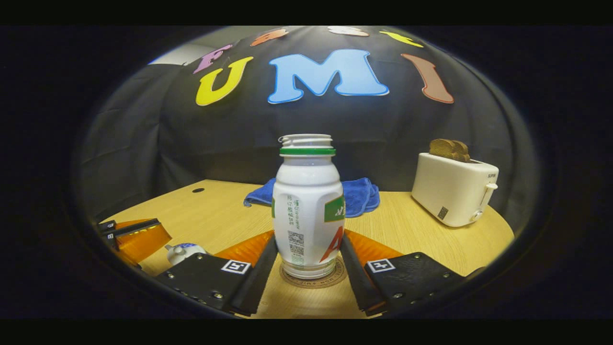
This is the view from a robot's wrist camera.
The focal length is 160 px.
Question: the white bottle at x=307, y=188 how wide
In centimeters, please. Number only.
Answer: 5.3

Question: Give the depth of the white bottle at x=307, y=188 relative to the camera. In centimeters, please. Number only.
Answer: 9.9

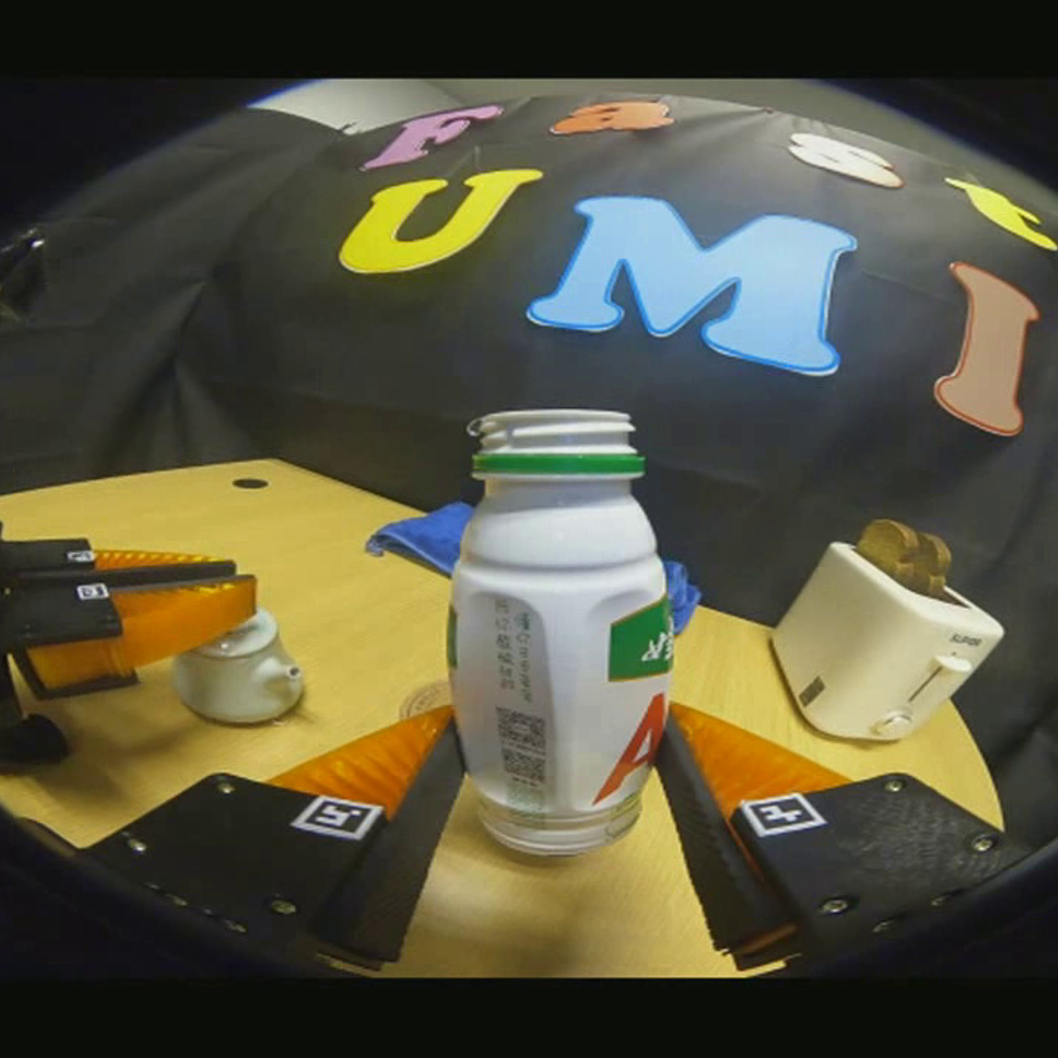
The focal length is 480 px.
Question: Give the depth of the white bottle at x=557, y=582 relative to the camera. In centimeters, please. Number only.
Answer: 9.8

